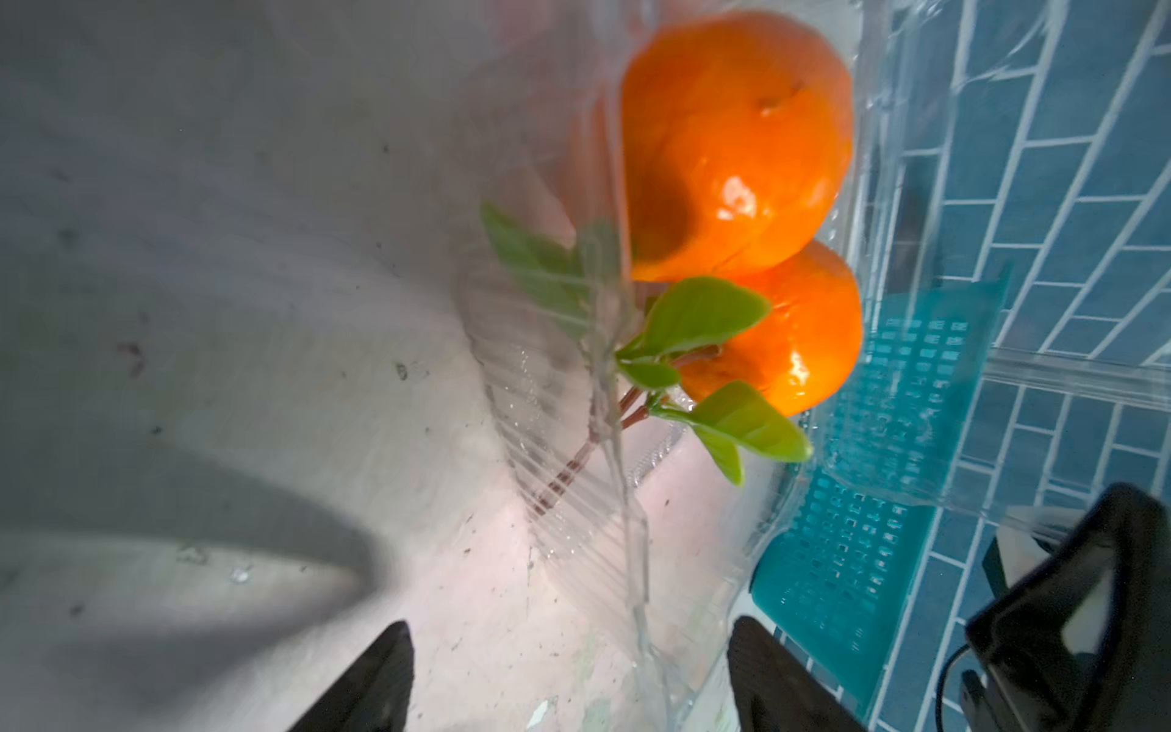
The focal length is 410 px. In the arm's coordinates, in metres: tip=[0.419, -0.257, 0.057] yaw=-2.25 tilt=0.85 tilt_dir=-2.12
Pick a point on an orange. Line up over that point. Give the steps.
Orange: at (738, 115)
Spot straight below the gripper: (473, 543)
Gap right in the picture ≈ 0.031 m
Gap up in the picture ≈ 0.098 m
Picture right, in the arm's axes = (cos(yaw), sin(yaw)) = (cos(-2.25), sin(-2.25)) = (-0.628, -0.778)
Picture up, in the arm's axes = (-sin(yaw), cos(yaw)) = (0.778, -0.628)
Move = gap right × picture right + gap up × picture up = 0.031 × (-0.628, -0.778) + 0.098 × (0.778, -0.628) = (0.057, -0.086) m
Goal = tip + move = (0.419, -0.257) + (0.057, -0.086) = (0.476, -0.343) m
Length of the move = √(0.057² + (-0.086)²) = 0.103 m
Lined up already (within 0.02 m)? 0.103 ≥ 0.02, so no
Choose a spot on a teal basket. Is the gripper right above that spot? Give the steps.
Teal basket: at (835, 570)
Spot straight below the gripper: (473, 543)
Gap right in the picture ≈ 0.293 m
Gap up in the picture ≈ -0.173 m
Picture right, in the arm's axes = (cos(yaw), sin(yaw)) = (cos(-2.25), sin(-2.25)) = (-0.628, -0.778)
Picture up, in the arm's axes = (-sin(yaw), cos(yaw)) = (0.778, -0.628)
Move = gap right × picture right + gap up × picture up = 0.293 × (-0.628, -0.778) + (-0.173) × (0.778, -0.628) = (-0.319, -0.119) m
Goal = tip + move = (0.419, -0.257) + (-0.319, -0.119) = (0.100, -0.376) m
Length of the move = √((-0.319)² + (-0.119)²) = 0.340 m
Lined up (within 0.02 m)? 0.340 ≥ 0.02, so no
